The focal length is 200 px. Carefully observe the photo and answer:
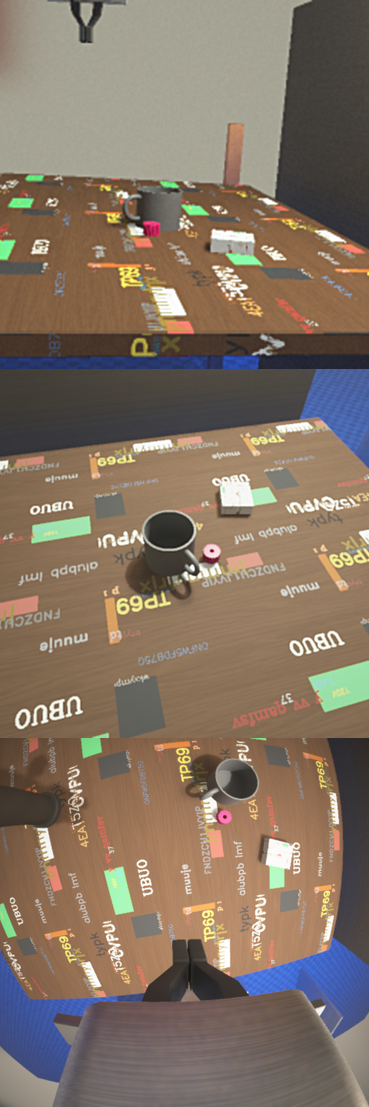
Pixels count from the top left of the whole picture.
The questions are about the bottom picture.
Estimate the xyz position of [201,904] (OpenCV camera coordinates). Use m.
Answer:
(0.042, -0.044, 0.474)

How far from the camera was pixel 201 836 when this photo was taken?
40.7 centimetres

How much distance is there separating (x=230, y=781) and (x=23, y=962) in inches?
31.33

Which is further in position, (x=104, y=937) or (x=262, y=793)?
(x=104, y=937)

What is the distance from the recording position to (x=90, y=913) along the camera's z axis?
450 millimetres

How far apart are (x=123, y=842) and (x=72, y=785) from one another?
194 mm

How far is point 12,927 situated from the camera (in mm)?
433

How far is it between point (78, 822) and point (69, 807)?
48mm

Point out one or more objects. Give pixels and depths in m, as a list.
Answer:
- box (277, 853): 0.413 m
- gear (225, 816): 0.378 m
- mug (231, 782): 0.355 m

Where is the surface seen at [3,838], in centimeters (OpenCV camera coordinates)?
(-48.0, -22.8, 32.7)

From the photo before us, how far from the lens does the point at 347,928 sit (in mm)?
587

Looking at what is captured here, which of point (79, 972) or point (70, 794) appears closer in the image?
point (70, 794)

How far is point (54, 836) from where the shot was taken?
359mm

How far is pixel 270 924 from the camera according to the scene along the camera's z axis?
521mm

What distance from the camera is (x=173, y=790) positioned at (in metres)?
0.356

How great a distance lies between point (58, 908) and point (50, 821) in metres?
0.224

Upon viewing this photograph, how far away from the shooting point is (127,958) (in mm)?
515

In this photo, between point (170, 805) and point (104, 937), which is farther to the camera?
point (104, 937)
